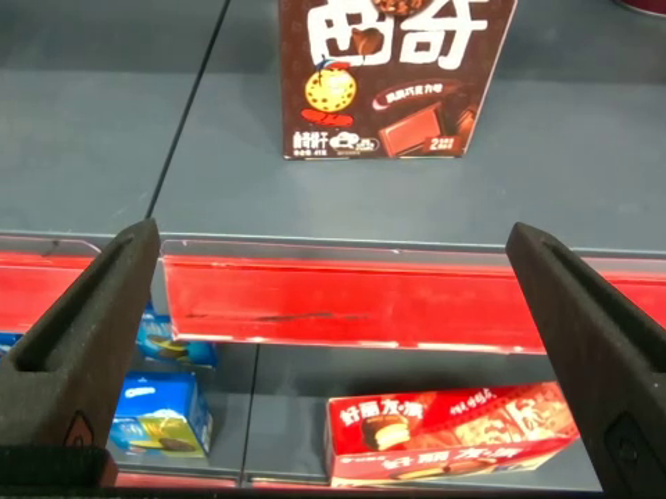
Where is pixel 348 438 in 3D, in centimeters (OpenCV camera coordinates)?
(1.5, 18.9, 45.3)

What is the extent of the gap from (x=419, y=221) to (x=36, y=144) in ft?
0.67

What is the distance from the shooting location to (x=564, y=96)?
0.27 meters

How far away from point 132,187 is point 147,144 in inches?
1.23

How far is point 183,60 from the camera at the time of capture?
285mm

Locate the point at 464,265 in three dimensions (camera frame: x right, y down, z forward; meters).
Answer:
(0.055, 0.007, 0.197)

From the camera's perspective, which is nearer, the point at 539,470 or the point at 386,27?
the point at 386,27

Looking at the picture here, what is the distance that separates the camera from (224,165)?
0.23 metres

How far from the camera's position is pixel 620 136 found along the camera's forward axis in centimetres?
24.6

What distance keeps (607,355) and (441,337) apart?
0.409 feet

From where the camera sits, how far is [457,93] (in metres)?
0.20

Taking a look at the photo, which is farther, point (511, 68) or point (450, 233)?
point (511, 68)

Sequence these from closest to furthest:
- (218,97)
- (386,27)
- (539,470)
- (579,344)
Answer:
1. (579,344)
2. (386,27)
3. (218,97)
4. (539,470)

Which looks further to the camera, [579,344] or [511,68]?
[511,68]

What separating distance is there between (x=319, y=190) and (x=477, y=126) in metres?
0.10

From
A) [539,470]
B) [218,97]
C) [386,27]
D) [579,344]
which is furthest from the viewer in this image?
[539,470]

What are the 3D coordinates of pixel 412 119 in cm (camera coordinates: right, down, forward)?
(3.7, -6.0, 21.3)

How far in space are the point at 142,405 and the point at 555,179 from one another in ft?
1.31

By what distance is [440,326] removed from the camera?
0.679 feet

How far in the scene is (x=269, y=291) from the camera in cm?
20.2

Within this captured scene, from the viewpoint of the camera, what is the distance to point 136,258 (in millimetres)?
102

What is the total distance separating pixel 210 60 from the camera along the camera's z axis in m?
0.28

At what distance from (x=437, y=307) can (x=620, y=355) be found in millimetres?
120
